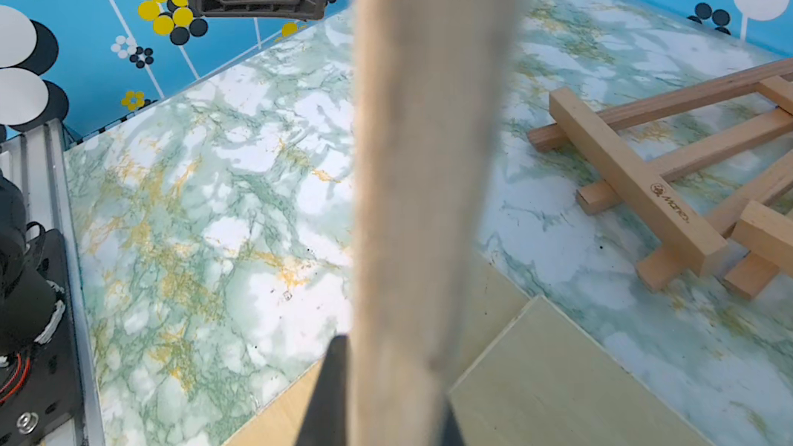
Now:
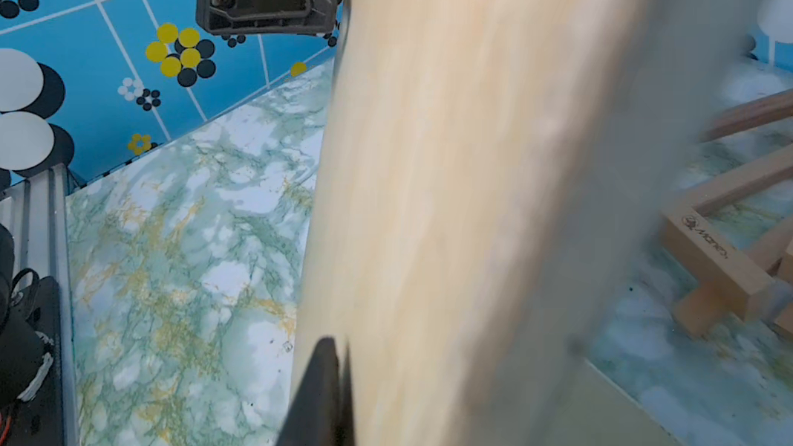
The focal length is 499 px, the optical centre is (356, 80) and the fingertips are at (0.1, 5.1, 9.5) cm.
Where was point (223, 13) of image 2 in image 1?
out of view
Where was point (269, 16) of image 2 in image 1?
[260, 0]
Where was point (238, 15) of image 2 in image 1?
out of view
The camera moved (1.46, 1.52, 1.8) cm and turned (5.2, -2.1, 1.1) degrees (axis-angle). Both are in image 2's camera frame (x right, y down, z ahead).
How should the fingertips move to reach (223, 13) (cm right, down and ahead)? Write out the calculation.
Match in image 1: out of view, so can't triangulate
Depth ~ 25.4 cm
Right of the camera ~ -6.8 cm
Down from the camera ~ -3.2 cm
Offset = (right, down, depth) - fingertips = (-6.8, -3.2, 25.4) - (0.1, 5.1, 9.5) = (-6.9, -8.3, 15.9) cm
Would the fingertips close on that exact spot? no
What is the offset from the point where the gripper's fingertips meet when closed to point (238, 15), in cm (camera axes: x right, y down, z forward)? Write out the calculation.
Match in image 1: out of view, so can't triangulate
Depth ~ 25.2 cm
Right of the camera ~ -6.0 cm
Down from the camera ~ -3.1 cm
Offset = (right, down, depth) - fingertips = (-6.0, -3.1, 25.2) - (0.1, 5.1, 9.5) = (-6.1, -8.2, 15.7) cm
Would the fingertips close on that exact spot? no
